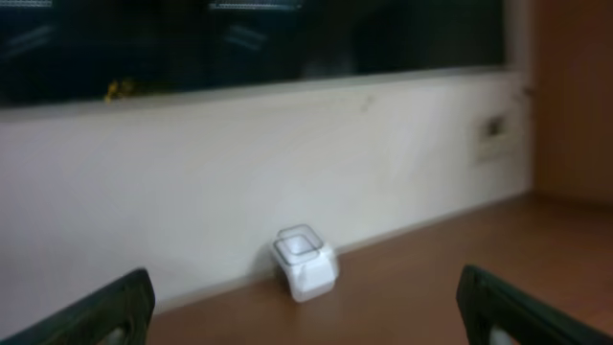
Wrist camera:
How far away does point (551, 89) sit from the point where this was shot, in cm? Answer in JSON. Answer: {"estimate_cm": 90.4}
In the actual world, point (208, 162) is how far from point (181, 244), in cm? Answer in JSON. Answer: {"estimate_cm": 17.0}
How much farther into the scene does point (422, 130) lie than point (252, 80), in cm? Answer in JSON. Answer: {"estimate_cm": 15.5}
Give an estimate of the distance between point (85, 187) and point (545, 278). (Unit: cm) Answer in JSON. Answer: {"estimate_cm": 80.2}
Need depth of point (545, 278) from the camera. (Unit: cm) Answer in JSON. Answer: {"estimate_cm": 51.7}
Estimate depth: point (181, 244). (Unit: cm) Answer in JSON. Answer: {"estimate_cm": 60.9}
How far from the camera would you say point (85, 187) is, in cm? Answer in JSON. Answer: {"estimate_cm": 53.7}
